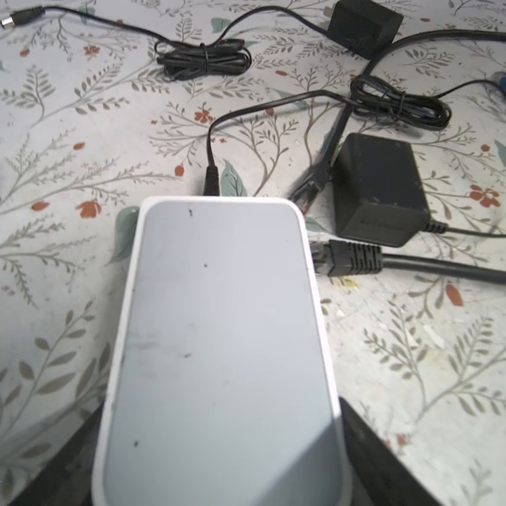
moving the gripper 28 millimetres forward: do the fingertips end up past the white switch? Answer yes or no.

yes

Which way should the gripper move sideways to line up with the black power adapter, left or right?

right

After a forward step of 100 millimetres, would the gripper's fingertips sit beyond the loose black network plug? Answer yes or no.

yes

If the robot picked up the black power adapter, which way would it have to carry it in the image to reach the white switch, down or up?

down

